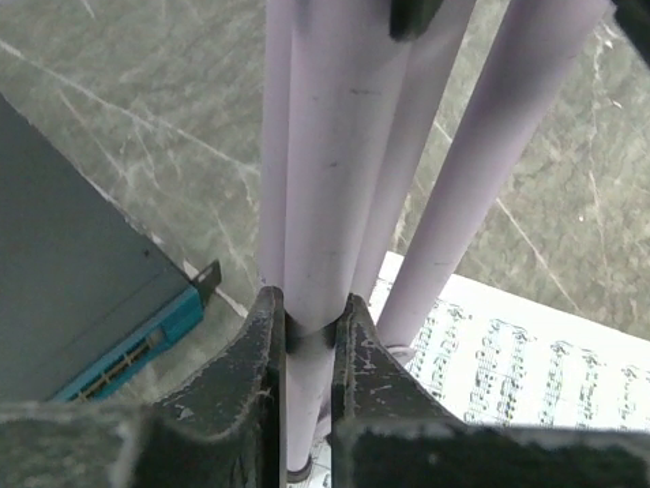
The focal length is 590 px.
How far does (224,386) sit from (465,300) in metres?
0.31

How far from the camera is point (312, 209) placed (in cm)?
10.2

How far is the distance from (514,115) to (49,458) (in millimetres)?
99

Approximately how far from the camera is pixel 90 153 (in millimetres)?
407

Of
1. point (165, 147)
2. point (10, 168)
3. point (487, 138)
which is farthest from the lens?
point (165, 147)

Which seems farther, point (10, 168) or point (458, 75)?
point (458, 75)

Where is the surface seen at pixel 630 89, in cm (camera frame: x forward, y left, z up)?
(49.0, -26.2, 13.2)

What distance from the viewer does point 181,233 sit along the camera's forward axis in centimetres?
38.4

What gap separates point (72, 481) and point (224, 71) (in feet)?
1.48

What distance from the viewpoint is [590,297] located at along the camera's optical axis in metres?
0.39

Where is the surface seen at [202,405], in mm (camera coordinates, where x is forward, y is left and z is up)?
(79, 16, -21)

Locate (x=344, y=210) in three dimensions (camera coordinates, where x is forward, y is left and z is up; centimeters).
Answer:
(10.2, -0.3, 0.6)

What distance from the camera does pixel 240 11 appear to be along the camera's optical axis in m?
0.49

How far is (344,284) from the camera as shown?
12.1 cm

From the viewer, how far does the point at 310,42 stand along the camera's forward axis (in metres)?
0.08

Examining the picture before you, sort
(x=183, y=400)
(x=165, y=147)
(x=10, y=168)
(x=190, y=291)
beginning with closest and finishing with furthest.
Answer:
(x=183, y=400) → (x=190, y=291) → (x=10, y=168) → (x=165, y=147)

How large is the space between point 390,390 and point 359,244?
0.117 feet

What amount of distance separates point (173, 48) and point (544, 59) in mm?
414

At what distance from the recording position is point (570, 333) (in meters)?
0.37

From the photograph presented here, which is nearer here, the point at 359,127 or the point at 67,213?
the point at 359,127

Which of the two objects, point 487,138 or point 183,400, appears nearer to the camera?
point 183,400

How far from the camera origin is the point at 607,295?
389 millimetres
